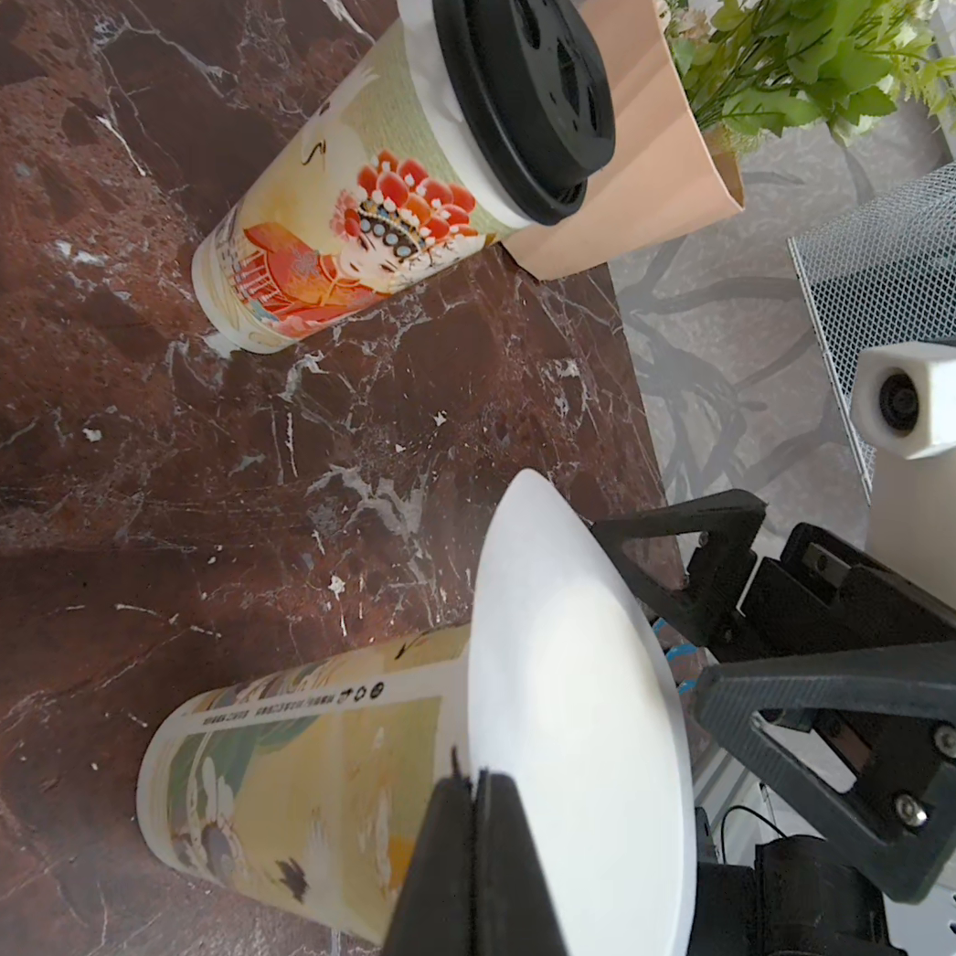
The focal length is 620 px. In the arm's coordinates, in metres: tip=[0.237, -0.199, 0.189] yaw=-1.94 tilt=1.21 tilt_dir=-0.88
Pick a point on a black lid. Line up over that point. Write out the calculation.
Black lid: at (517, 41)
Where the gripper would land: (20, 809)
Error right in the picture ≈ 0.008 m
Error up in the picture ≈ 0.188 m
Picture right, in the arm's axes = (cos(yaw), sin(yaw)) = (cos(-1.94), sin(-1.94)) = (-0.361, -0.933)
Picture up, in the arm's axes = (-sin(yaw), cos(yaw)) = (0.933, -0.361)
Move = error right * picture right + error up * picture up = 0.008 * (-0.361, -0.933) + 0.188 * (0.933, -0.361) = (0.173, -0.075) m
Goal = tip + move = (0.237, -0.199) + (0.173, -0.075) = (0.410, -0.274) m
Distance to move = sqrt(0.173^2 + (-0.075)^2) = 0.189 m
Lined up before moving (within 0.02 m)? 0.189 >= 0.02, so no
